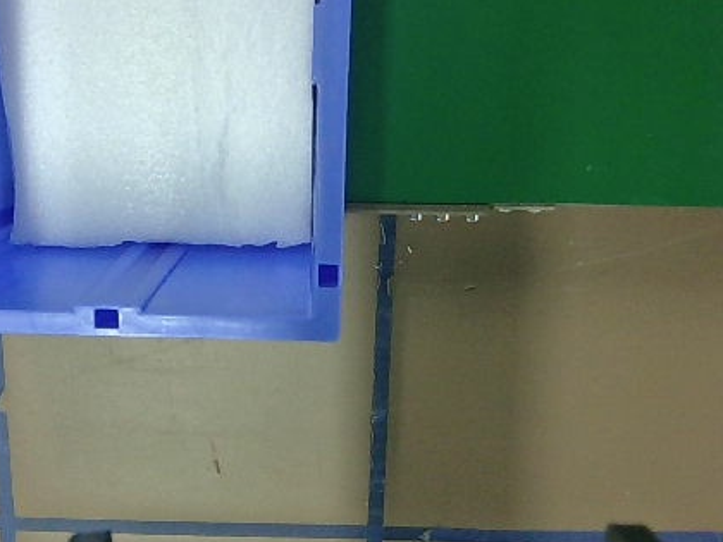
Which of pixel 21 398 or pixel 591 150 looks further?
pixel 21 398

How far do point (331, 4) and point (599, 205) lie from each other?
0.576 ft

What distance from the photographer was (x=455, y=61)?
15.22 inches

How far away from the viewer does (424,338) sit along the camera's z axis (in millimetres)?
493

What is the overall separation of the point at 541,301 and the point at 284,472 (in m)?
0.192

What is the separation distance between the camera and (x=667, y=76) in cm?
39.7

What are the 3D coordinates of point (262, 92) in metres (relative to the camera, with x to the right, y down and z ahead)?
(-0.053, -0.095, 0.420)

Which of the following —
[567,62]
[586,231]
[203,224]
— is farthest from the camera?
[586,231]

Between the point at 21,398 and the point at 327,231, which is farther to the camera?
the point at 21,398

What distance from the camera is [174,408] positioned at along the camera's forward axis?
494 millimetres

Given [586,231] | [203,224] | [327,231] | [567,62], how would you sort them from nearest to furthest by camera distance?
[327,231], [567,62], [203,224], [586,231]

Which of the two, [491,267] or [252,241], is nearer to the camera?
[252,241]

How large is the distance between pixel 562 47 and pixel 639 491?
0.293 meters

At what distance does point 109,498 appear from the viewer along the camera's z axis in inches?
19.91

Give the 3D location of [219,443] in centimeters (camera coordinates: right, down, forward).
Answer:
(-9.0, 10.9, 50.1)

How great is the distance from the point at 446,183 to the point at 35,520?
345 mm

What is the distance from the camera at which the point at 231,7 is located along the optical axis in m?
0.409

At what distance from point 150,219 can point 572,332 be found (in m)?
0.261

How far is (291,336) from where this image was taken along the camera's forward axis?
342 millimetres

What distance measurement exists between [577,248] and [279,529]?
0.257 metres

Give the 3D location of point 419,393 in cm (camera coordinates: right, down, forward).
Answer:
(3.5, 7.6, 50.1)

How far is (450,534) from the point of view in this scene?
1.724 feet

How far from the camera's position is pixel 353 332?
0.489 meters
